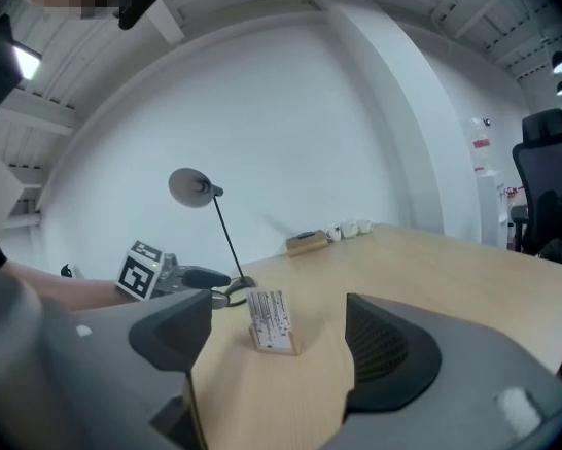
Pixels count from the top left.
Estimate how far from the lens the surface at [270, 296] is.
around 29.0 centimetres
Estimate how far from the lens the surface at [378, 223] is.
around 92.5 centimetres
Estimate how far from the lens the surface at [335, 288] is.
around 43.6 centimetres
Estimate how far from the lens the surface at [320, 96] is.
around 84.1 centimetres
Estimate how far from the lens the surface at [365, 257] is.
around 55.6 centimetres
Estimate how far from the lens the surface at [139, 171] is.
around 90.4 centimetres
